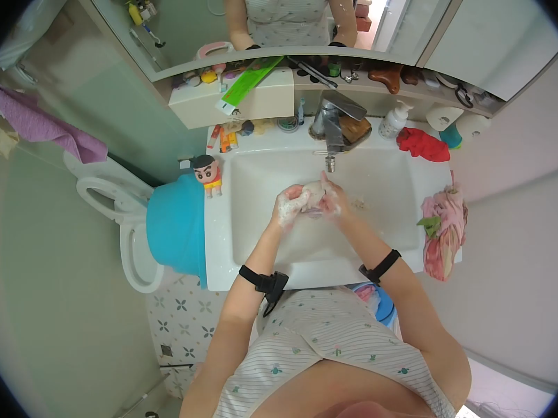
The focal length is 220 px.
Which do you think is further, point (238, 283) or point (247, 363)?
point (238, 283)

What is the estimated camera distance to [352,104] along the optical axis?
1.372ft

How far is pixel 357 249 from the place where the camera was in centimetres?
42.5

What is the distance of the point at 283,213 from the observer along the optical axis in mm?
432

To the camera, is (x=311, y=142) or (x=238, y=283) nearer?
(x=238, y=283)

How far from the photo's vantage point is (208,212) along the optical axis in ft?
1.884

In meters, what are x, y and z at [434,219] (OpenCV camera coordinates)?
(0.436, 0.028, 0.487)

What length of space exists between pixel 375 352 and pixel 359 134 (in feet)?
1.708

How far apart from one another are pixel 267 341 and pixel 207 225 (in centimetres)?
38.2

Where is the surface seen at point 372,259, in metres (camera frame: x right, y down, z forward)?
(0.193, 0.105, 0.406)

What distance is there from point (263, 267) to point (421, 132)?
1.966ft

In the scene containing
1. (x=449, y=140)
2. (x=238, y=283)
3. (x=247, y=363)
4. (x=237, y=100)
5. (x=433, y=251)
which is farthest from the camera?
(x=449, y=140)

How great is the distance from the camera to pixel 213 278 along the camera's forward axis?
0.538m

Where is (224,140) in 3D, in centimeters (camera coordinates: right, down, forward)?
(-15.9, -19.7, 58.6)

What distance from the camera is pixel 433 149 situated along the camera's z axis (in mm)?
528

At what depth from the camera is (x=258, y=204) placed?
589mm

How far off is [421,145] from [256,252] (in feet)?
1.867

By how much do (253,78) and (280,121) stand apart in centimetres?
28.0

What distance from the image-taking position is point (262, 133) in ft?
1.981

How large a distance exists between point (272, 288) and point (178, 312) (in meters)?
1.241

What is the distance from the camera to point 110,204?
960 millimetres

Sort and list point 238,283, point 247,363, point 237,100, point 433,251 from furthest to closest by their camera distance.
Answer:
point 433,251
point 238,283
point 237,100
point 247,363

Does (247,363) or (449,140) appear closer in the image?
(247,363)
